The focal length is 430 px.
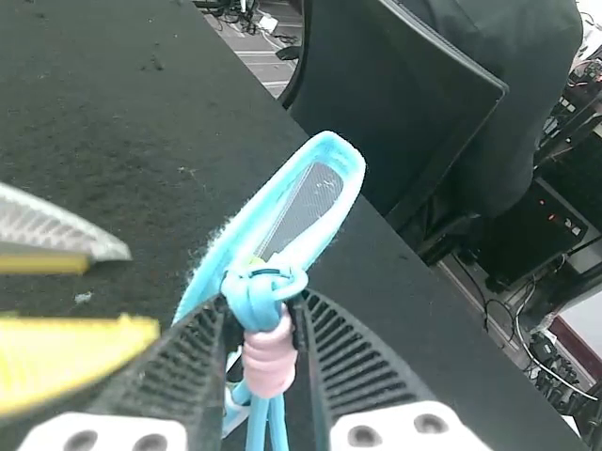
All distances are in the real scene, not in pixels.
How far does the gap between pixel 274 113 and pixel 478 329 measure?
0.363 metres

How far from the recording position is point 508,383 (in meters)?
0.440

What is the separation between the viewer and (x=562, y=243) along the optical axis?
144.9 centimetres

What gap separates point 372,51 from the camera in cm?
61.8

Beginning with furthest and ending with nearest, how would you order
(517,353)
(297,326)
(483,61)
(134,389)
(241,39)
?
(241,39)
(517,353)
(483,61)
(297,326)
(134,389)

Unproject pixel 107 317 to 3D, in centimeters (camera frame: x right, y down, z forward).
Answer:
(-14.2, 7.3, 32.5)

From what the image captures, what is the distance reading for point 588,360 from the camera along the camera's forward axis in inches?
64.29

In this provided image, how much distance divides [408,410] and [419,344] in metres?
0.372

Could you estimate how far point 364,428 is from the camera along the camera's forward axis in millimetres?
77

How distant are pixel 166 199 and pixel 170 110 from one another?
0.445ft

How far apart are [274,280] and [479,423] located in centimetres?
36.8

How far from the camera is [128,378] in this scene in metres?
0.089

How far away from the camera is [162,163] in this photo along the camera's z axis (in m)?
0.439

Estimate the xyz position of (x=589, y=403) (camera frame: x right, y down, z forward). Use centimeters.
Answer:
(100.1, 62.1, 143.8)

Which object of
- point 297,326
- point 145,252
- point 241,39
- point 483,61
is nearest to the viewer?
point 297,326

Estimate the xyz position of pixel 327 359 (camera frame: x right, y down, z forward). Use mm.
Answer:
(8, 32, 97)

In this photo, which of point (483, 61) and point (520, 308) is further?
point (520, 308)

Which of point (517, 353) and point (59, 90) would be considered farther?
point (517, 353)

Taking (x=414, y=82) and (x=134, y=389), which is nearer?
(x=134, y=389)

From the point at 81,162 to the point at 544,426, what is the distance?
52.1 centimetres

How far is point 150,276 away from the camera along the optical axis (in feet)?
1.177

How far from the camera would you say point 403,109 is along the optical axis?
63.9 centimetres

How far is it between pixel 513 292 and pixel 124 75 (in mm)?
1741
